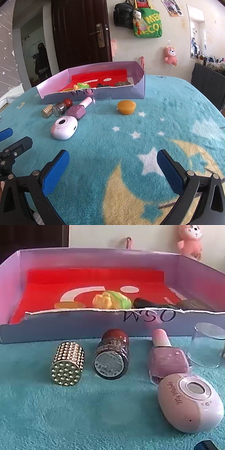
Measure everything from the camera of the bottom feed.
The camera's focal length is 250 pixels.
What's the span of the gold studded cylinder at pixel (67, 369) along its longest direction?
3.8 cm
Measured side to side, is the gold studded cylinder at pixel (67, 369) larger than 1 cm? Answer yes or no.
Yes
